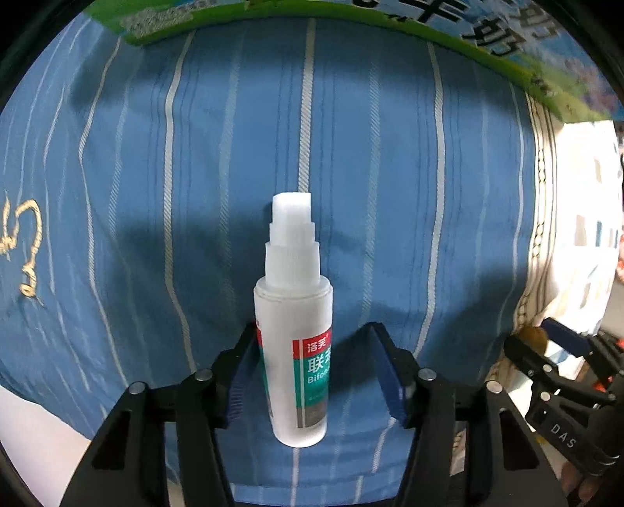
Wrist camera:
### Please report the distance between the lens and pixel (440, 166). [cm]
9.1 cm

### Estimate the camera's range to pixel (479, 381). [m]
0.135 m

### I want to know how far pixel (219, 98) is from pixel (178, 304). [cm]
9.1 cm

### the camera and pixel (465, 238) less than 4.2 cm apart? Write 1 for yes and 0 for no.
0

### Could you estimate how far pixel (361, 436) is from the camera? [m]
0.134 m

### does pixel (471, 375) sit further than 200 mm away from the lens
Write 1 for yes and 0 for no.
0

